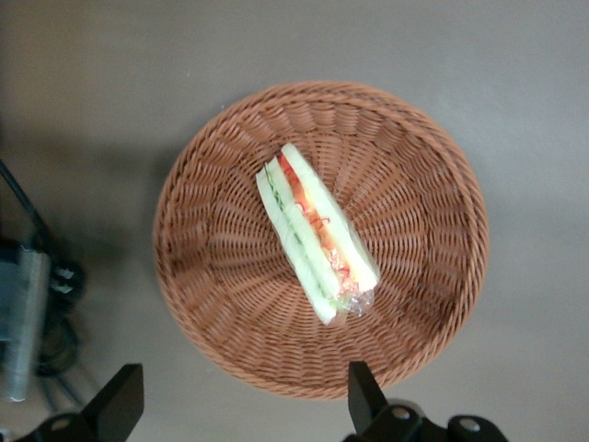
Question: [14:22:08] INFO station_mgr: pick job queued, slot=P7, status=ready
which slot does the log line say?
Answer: P7

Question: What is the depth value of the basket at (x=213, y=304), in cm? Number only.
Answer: 36.1

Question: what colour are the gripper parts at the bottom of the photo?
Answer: the gripper parts are black.

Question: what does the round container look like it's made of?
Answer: woven wicker

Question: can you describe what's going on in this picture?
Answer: a round woven basket sits on a plain grey surface with a wrapped sandwich lying inside it. two black gripper fingers poke in along the bottom edge, and there's some blurry dark equipment with cables on the left.

